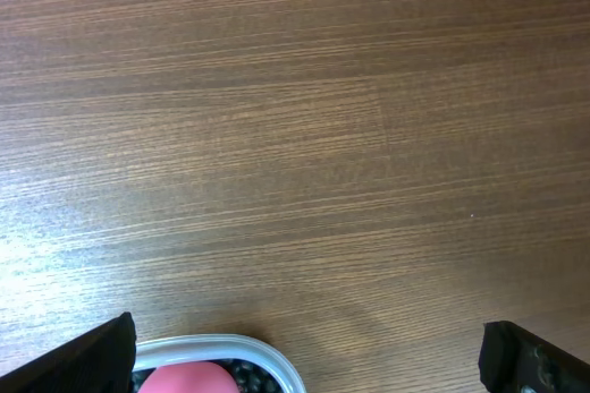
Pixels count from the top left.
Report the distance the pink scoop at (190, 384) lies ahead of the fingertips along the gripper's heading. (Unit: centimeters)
6.9 cm

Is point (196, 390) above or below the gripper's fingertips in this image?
below

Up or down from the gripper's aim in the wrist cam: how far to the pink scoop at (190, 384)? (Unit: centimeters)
down by 10.3 cm

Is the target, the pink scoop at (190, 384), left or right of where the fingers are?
left

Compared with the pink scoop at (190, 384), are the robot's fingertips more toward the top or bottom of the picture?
top

